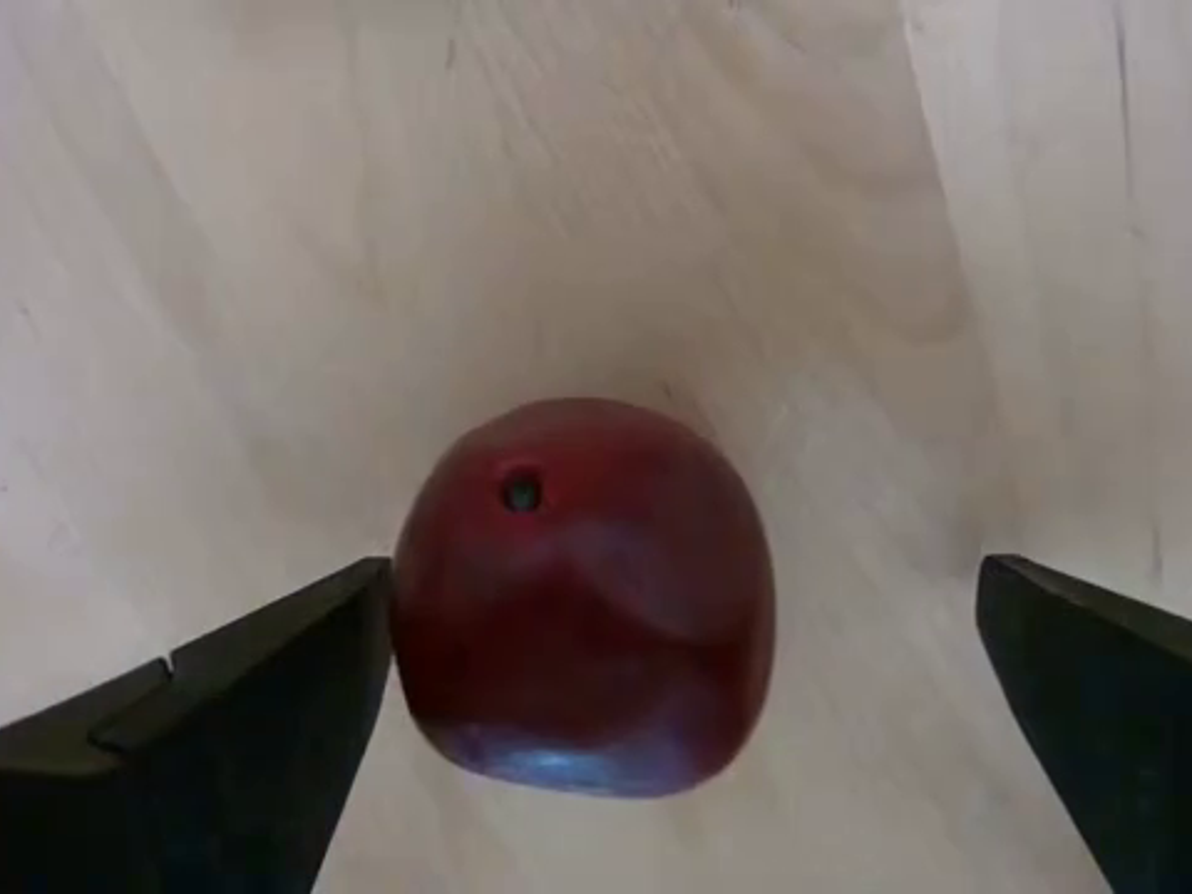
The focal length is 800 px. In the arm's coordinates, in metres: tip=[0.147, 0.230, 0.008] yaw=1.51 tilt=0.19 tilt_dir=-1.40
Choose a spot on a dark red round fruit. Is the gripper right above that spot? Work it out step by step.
Dark red round fruit: at (584, 597)
Going straight down, the gripper lands at: (684, 586)
Offset right in the image: about -0.007 m
Offset up in the image: about 0.017 m
Image right, in the arm's axes = (cos(yaw), sin(yaw)) = (cos(1.51), sin(1.51)) = (0.061, 0.998)
Image up, in the arm's axes = (-sin(yaw), cos(yaw)) = (-0.998, 0.061)
Move = offset right * image right + offset up * image up = -0.007 * (0.061, 0.998) + 0.017 * (-0.998, 0.061) = (-0.017, -0.006) m
New position = tip + move = (0.147, 0.230) + (-0.017, -0.006) = (0.130, 0.224) m
Distance to move = sqrt((-0.017)^2 + (-0.006)^2) = 0.018 m
Lined up (within 0.02 m)? 0.018 < 0.02, so yes
